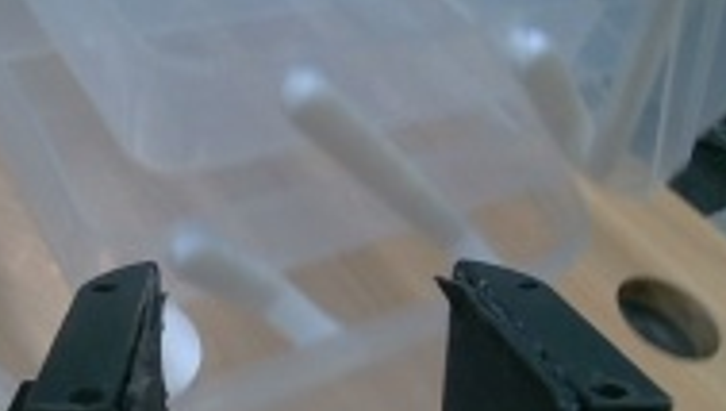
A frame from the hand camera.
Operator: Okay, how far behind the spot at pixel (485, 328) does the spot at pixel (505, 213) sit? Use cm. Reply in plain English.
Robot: That's about 32.7 cm.
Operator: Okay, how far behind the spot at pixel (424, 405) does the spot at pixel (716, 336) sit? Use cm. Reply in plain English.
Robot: That's about 8.4 cm.
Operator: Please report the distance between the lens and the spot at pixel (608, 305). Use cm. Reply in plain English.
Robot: I'd estimate 39.7 cm.
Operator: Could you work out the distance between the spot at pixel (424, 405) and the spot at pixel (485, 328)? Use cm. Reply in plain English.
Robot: Looks like 23.7 cm.
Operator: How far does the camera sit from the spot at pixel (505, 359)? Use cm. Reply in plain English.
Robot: Maybe 8.8 cm.
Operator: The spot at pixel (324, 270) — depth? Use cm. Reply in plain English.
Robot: Depth: 35.6 cm.
